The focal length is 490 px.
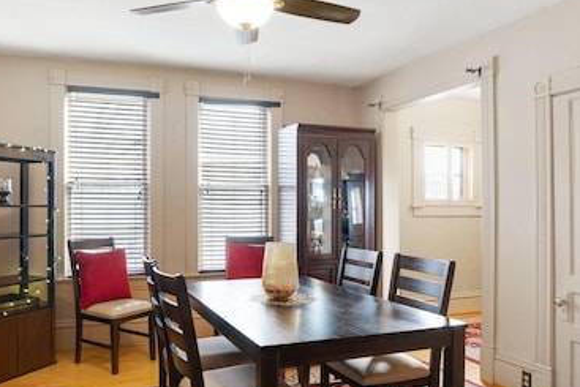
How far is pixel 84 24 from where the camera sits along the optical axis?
11.2ft

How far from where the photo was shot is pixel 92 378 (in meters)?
3.48

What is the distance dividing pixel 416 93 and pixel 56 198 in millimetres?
3260

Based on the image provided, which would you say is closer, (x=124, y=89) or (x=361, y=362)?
(x=361, y=362)

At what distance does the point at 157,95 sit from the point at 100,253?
1534 mm

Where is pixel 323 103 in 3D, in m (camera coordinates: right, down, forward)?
(0.33, -0.93, 5.23)

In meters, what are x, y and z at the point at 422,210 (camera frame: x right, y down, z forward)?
(1.52, 0.21, 5.80)

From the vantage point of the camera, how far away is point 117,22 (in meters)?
3.41

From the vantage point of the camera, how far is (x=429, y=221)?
19.2ft

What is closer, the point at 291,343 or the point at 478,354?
the point at 291,343

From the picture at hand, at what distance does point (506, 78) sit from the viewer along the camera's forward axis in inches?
140

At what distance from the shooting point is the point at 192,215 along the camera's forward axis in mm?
4580

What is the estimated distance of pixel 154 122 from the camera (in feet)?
14.7

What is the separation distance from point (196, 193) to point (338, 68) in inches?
69.3

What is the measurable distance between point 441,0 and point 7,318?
3650mm

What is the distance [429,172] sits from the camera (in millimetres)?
5914

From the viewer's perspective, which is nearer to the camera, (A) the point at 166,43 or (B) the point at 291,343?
(B) the point at 291,343

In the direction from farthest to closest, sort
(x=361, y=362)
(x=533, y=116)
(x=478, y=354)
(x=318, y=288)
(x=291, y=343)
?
(x=478, y=354) > (x=533, y=116) > (x=318, y=288) > (x=361, y=362) > (x=291, y=343)

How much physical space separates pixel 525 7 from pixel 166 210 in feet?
10.5

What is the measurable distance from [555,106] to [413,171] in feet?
8.47

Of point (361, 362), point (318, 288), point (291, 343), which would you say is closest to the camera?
point (291, 343)

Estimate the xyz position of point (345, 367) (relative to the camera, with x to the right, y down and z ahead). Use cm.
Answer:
(26, 83, 233)

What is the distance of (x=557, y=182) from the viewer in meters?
3.18
